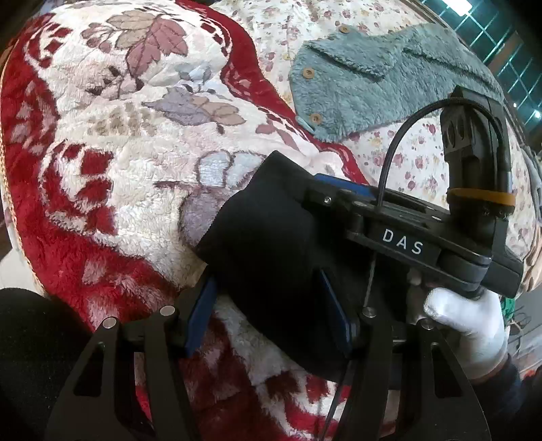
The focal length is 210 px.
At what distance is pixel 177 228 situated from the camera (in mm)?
125

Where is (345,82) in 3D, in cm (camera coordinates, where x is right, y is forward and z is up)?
(16.7, 35.8, 30.3)

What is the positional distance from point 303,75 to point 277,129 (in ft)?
0.722

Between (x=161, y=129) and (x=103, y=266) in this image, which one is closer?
(x=103, y=266)

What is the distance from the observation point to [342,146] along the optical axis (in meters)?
0.400

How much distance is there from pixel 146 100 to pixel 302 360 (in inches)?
11.75

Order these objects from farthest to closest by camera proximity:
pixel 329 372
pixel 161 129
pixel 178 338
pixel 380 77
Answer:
pixel 380 77 → pixel 161 129 → pixel 329 372 → pixel 178 338

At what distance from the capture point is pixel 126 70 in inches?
6.56

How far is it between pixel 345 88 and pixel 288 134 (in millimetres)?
219

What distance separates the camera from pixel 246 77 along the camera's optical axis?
1.180 feet

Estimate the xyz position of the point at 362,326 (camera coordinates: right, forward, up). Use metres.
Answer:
(0.037, 0.069, -0.041)

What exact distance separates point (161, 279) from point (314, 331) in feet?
0.306

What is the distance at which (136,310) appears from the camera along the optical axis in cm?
8.7

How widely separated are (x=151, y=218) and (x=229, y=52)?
371 mm

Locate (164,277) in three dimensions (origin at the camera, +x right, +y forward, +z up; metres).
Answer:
(-0.058, 0.104, -0.031)

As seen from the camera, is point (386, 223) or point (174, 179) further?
point (174, 179)

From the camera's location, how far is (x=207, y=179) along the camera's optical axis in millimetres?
160

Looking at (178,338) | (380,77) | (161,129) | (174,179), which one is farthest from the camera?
(380,77)

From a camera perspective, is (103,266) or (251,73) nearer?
(103,266)

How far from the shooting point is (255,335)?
0.384 feet

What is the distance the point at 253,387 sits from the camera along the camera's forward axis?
99mm

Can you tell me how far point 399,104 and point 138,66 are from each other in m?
0.502

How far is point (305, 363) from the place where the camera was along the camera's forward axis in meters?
0.114
